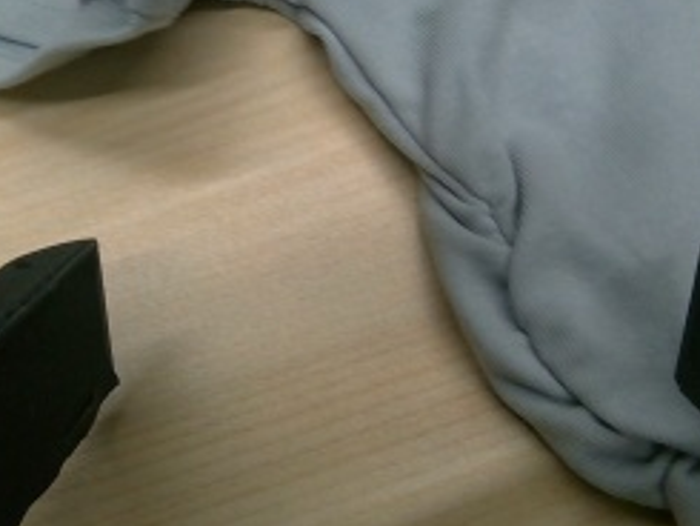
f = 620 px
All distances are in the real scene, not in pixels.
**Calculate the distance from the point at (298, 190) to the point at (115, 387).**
Just about 4.7 cm.

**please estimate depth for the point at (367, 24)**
About 12.4 cm.

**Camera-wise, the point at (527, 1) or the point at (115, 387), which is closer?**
The point at (115, 387).

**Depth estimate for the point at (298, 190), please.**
Somewhere near 11.7 cm.

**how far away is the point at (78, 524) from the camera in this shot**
Roughly 9.5 cm.

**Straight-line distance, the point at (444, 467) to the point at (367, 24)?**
It comes to 8.5 cm.

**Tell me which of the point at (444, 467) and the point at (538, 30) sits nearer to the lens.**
The point at (444, 467), by the look of it.

